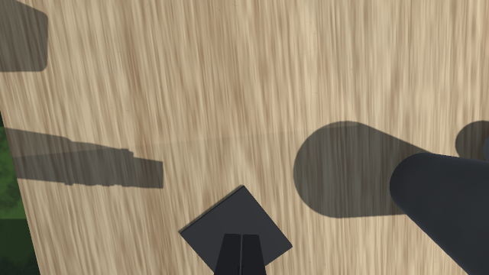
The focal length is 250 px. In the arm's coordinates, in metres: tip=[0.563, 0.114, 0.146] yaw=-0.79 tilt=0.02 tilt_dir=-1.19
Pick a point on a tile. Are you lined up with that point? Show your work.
Tile: at (235, 220)
Going straight down, the gripper lands at: (241, 186)
Offset right in the picture ≈ -0.004 m
Offset up in the picture ≈ -0.028 m
Picture right, in the arm's axes = (cos(yaw), sin(yaw)) = (cos(-0.79), sin(-0.79)) = (0.704, -0.710)
Picture up, in the arm's axes = (-sin(yaw), cos(yaw)) = (0.710, 0.704)
Move = offset right × picture right + offset up × picture up = -0.004 × (0.704, -0.710) + (-0.028) × (0.710, 0.704) = (-0.023, -0.017) m
Target = tip + move = (0.563, 0.114) + (-0.023, -0.017) = (0.540, 0.097) m
Length of the move = √((-0.023)² + (-0.017)²) = 0.029 m
Lined up (within 0.02 m)? 0.029 ≥ 0.02, so no
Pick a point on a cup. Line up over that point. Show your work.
Cup: at (448, 205)
Going straight down, the gripper lands at: (241, 186)
Offset right in the picture ≈ 0.119 m
Offset up in the picture ≈ 0.018 m, after correcting for the viewing angle (in raw pixels, the point is below the landing spot)
Picture right, in the arm's axes = (cos(yaw), sin(yaw)) = (cos(-0.79), sin(-0.79)) = (0.704, -0.710)
Picture up, in the arm's axes = (-sin(yaw), cos(yaw)) = (0.710, 0.704)
Move = offset right × picture right + offset up × picture up = 0.119 × (0.704, -0.710) + 0.018 × (0.710, 0.704) = (0.097, -0.072) m
Target = tip + move = (0.563, 0.114) + (0.097, -0.072) = (0.660, 0.042) m
Length of the move = √(0.097² + (-0.072)²) = 0.121 m
Lined up before moving (within 0.02 m)? 0.121 ≥ 0.02, so no
